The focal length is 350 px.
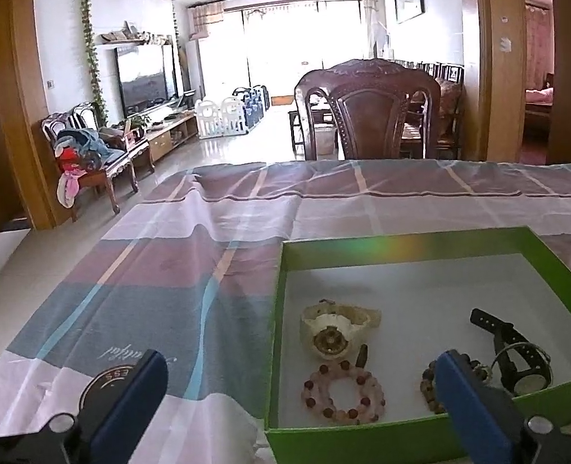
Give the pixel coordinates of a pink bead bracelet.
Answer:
(343, 397)

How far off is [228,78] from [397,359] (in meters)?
6.03

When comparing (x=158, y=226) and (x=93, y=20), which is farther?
(x=93, y=20)

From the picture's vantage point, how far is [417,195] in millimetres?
590

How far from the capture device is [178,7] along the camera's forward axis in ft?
15.65

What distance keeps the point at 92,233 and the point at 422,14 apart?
12.719ft

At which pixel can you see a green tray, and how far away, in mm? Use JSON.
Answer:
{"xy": [356, 447], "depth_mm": 170}

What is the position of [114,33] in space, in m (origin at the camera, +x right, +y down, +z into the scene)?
(-2.084, -2.446, 3.334)

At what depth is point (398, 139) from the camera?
1.01 meters

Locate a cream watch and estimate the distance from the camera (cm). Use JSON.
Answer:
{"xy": [336, 330], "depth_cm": 27.9}

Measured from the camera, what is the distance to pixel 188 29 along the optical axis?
5.16 meters

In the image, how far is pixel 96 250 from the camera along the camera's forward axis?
1.767 ft

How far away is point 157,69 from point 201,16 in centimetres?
157.1

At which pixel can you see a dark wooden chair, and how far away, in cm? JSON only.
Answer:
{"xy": [370, 116], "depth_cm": 100.9}

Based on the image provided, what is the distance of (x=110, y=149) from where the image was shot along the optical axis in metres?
2.86

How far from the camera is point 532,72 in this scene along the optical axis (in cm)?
430.3

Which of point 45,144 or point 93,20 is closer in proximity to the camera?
point 45,144

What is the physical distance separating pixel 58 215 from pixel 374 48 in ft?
17.11

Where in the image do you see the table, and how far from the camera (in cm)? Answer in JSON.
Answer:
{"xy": [165, 293], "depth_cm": 41.2}

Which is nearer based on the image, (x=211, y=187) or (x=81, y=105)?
(x=211, y=187)

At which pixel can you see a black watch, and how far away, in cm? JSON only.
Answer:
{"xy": [519, 360], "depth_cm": 23.3}

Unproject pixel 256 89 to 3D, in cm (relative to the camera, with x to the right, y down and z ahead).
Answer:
(-47.0, -227.0, 515.1)

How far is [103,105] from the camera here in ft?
11.01
